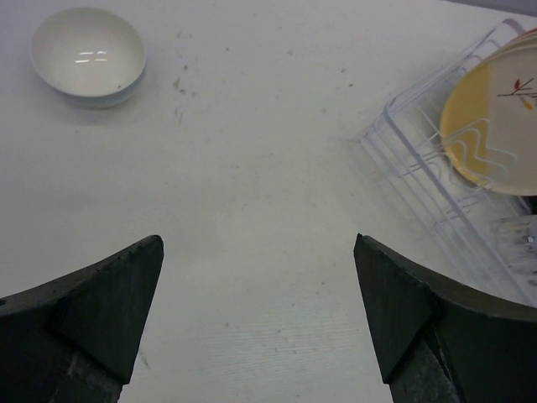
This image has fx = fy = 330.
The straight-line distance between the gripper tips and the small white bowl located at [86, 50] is 0.398 metres.
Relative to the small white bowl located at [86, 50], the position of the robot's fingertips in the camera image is lower.
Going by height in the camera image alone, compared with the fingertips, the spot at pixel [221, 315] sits lower.
